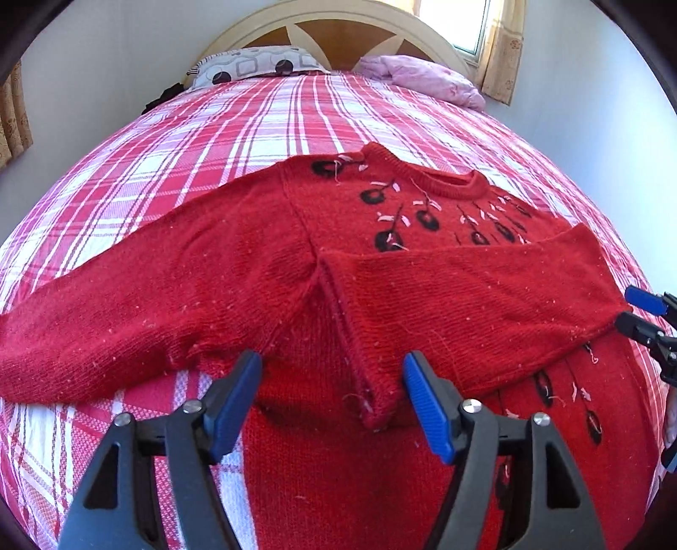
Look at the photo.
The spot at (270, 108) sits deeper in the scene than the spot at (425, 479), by 336 mm.
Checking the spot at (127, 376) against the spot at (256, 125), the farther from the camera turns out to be the spot at (256, 125).
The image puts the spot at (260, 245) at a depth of 163 mm.
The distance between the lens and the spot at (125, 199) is 206 mm.
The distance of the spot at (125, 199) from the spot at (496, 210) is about 415 mm.
